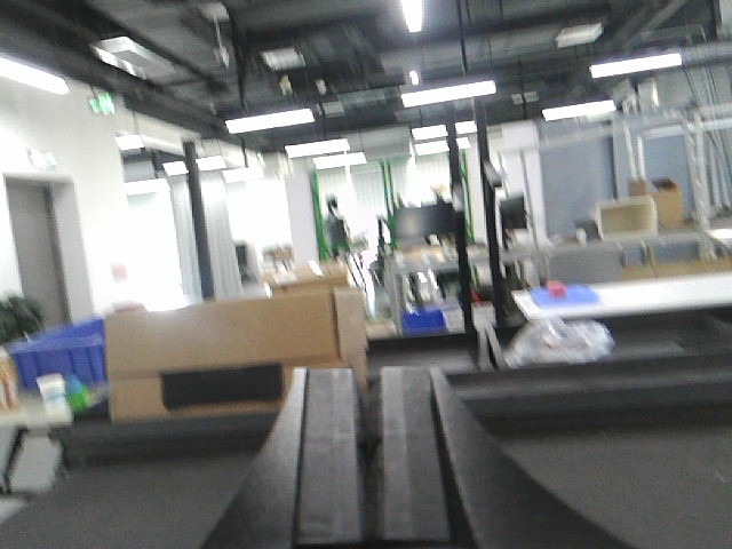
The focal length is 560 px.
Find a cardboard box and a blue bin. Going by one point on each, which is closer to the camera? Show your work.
Cardboard box: pixel (313, 331), depth ≈ 104.5 cm
Blue bin: pixel (66, 349), depth ≈ 171.6 cm
Comparison: 104.5 < 171.6
Closer: cardboard box
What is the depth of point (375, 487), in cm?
7.9
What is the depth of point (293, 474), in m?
0.08
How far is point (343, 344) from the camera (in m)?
1.06
